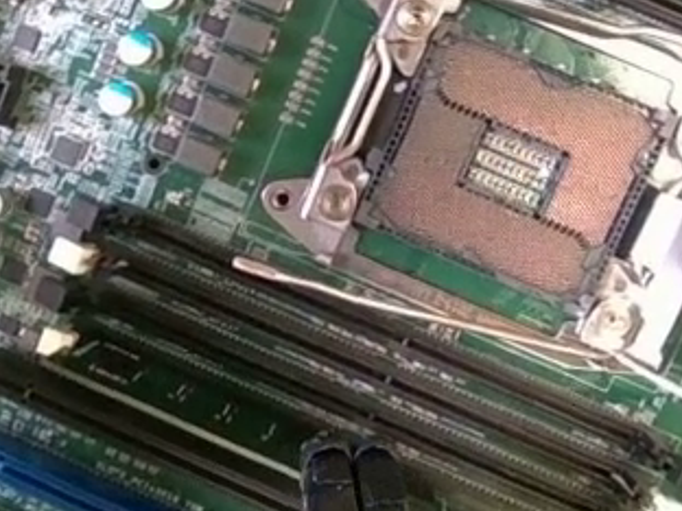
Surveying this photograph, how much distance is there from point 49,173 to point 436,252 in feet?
0.32

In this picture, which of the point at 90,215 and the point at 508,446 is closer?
the point at 90,215

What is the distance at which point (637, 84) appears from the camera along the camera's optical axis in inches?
8.00

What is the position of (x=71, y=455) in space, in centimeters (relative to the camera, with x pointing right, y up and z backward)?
(-7.0, -5.2, -21.9)

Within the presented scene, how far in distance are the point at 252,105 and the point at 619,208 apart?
90 mm

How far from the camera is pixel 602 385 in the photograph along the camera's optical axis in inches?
8.32

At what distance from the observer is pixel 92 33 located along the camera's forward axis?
205 millimetres

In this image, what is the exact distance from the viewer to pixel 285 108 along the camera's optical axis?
0.20m

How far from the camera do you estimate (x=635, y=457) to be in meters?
0.21

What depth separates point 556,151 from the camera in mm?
203

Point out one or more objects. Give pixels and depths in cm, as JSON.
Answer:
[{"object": "open CPU socket", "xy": [508, 164], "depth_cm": 20.5}]

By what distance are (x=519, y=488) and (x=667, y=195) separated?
0.08 meters

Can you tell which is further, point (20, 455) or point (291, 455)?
point (20, 455)

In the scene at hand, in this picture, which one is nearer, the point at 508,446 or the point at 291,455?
the point at 291,455

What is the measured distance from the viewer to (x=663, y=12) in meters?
0.20

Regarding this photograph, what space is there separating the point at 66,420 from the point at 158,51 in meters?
0.09

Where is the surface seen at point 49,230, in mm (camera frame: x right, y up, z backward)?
(-73, 6, -210)

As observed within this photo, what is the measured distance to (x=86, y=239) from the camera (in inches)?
8.12
